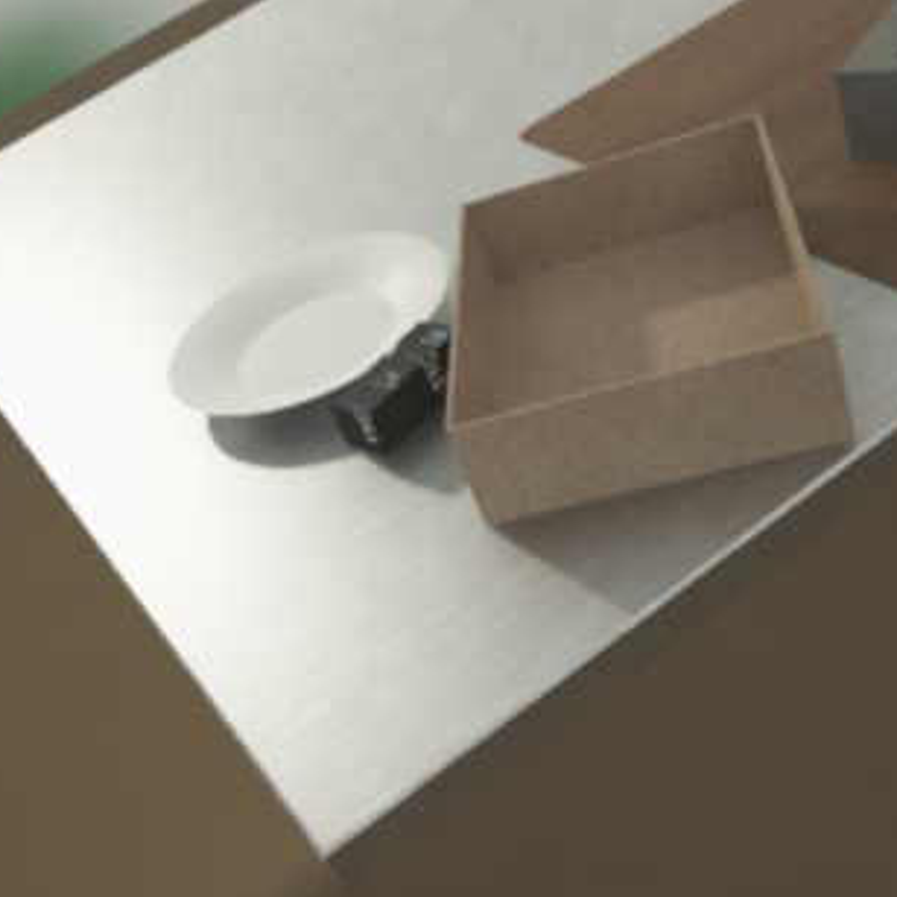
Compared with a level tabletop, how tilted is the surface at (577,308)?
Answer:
0°
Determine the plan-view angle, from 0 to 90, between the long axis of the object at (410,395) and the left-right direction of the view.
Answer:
49°
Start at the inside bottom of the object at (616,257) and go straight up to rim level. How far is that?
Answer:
6 centimetres
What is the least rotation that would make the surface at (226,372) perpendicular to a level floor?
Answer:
68°
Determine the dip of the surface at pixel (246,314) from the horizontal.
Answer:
25°
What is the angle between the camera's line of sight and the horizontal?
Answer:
34°
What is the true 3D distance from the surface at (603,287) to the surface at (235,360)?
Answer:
24 centimetres
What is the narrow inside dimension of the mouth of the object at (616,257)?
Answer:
16 centimetres
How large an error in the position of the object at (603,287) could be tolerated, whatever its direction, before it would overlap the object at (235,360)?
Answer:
2 centimetres
